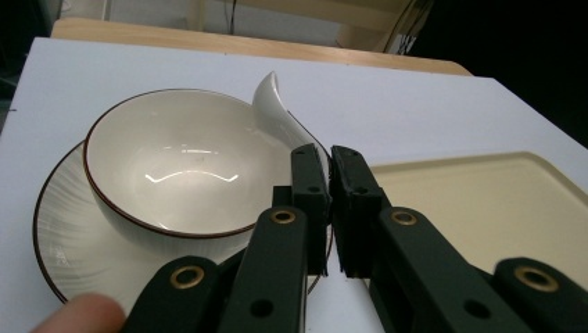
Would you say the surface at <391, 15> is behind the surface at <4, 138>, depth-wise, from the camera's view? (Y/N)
Y
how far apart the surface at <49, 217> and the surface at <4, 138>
11.1 cm
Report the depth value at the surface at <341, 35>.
204.9 cm
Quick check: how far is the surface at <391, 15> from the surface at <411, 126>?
170.9 cm
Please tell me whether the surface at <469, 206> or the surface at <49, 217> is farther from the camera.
the surface at <469, 206>
